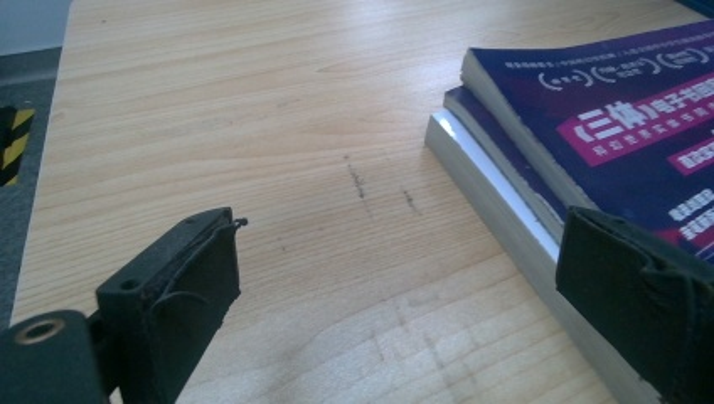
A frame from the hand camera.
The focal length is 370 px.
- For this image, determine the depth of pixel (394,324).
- 0.141 metres
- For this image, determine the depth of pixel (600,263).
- 0.080 metres
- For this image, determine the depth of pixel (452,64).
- 0.249 metres
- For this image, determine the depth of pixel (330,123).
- 0.210 metres
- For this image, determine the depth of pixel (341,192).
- 0.179 metres
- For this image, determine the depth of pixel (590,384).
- 0.129 metres
